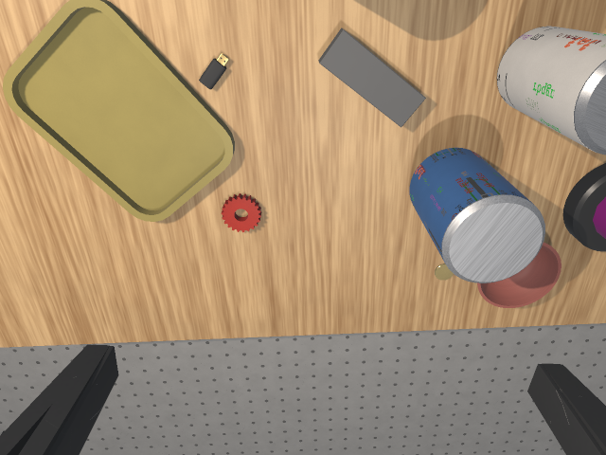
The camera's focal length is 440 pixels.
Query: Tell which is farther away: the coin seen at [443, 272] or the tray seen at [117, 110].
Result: That's the coin.
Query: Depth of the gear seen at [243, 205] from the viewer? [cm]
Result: The gear seen at [243, 205] sits about 40.7 cm away.
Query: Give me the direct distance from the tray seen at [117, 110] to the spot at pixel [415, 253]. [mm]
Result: ~308 mm
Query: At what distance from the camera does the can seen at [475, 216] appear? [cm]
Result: Its depth is about 30.3 cm.
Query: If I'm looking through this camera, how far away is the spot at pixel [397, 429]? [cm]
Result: Its depth is about 165.3 cm.
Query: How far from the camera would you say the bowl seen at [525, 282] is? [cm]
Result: That's 45.5 cm.
